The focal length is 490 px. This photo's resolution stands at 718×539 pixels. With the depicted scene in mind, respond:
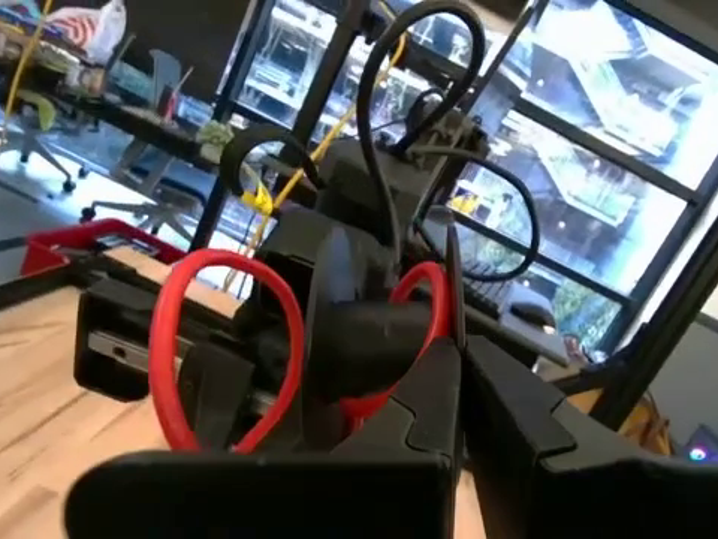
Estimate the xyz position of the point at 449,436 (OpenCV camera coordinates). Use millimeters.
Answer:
(12, 21, 61)

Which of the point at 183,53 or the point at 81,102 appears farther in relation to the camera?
the point at 183,53

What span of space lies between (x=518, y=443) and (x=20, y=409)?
1.713 feet

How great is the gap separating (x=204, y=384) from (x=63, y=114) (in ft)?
11.554

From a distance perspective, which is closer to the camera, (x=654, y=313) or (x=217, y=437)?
(x=217, y=437)

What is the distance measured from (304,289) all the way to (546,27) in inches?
136.70

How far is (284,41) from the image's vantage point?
3.343 meters

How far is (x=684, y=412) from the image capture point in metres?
1.244

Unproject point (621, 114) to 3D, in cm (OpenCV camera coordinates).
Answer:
(173.3, -102.2, 303.7)

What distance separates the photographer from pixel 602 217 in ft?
10.516

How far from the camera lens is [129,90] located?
230.2 centimetres

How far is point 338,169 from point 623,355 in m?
0.524

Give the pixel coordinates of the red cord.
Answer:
(370, 404)

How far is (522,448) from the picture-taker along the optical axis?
59mm

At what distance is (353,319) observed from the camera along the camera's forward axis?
0.131 meters

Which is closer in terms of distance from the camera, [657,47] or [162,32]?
[657,47]

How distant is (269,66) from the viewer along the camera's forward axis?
3391 mm

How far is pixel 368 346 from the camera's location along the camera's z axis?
126 mm
